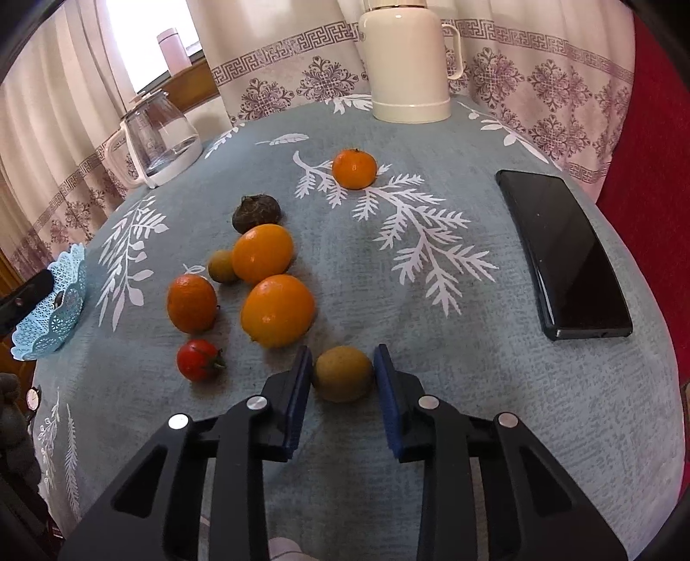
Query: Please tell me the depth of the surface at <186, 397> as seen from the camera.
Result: 13.3 cm
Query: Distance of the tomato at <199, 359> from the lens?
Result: 13.1 cm
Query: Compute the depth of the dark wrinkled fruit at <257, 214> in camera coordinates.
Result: 20.7 cm
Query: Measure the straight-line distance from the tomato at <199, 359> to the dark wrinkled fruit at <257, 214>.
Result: 12.7 cm
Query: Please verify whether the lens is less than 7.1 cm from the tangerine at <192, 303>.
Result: Nope
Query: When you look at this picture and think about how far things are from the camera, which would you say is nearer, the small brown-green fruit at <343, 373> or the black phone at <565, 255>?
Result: The small brown-green fruit
